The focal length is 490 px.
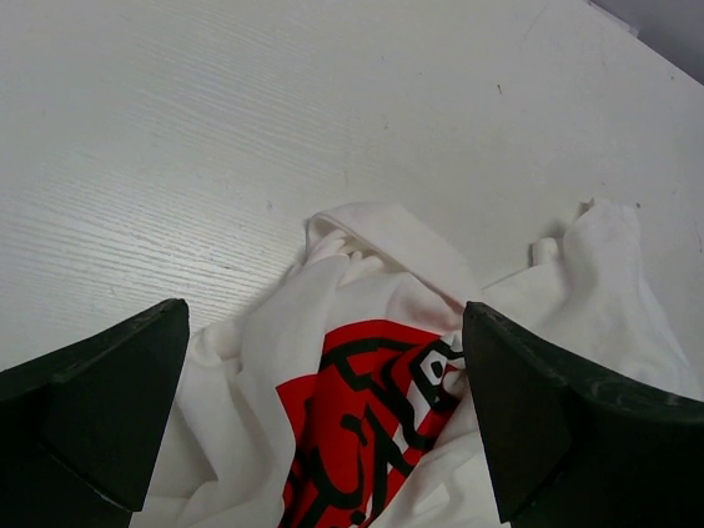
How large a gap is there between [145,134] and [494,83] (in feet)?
1.029

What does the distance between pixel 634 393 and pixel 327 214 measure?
0.851ft

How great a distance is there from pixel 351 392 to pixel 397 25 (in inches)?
12.36

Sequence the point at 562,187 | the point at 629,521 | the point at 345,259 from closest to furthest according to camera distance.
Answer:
the point at 629,521, the point at 345,259, the point at 562,187

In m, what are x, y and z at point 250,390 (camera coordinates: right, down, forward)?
(-0.050, 0.062, 0.242)

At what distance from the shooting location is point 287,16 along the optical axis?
0.361 meters

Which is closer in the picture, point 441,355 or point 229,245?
point 441,355

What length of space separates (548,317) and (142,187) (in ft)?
1.043

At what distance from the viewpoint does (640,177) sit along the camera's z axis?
53.0 cm

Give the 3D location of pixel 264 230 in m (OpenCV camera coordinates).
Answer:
(-0.058, -0.022, 0.322)

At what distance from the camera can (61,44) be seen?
284 mm

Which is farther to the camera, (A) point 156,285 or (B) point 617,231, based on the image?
(B) point 617,231

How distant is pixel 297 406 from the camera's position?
227mm

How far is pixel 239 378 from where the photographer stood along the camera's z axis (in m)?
0.255

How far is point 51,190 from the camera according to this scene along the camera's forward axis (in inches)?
10.57

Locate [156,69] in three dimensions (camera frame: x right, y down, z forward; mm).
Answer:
(-126, -125, 308)

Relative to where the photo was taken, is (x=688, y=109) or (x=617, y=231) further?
(x=688, y=109)

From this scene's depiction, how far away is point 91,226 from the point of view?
0.275 m

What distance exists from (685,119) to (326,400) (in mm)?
602

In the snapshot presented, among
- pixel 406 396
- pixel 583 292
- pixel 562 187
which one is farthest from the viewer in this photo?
pixel 562 187

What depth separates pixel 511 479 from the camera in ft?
0.353

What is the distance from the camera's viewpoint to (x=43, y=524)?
0.081m

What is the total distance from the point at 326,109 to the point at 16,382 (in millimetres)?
312
